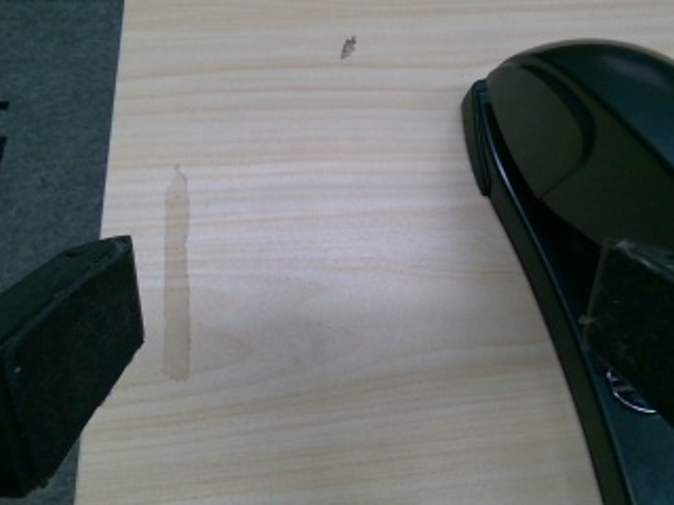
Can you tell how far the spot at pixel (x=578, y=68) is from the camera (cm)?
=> It's 14.6 centimetres away.
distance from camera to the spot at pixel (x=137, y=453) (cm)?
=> It's about 15.7 centimetres away.
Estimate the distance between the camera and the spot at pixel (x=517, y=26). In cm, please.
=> About 23.7 centimetres from the camera.
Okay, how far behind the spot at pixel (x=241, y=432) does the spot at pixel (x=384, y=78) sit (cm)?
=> Around 6.0 centimetres deeper.
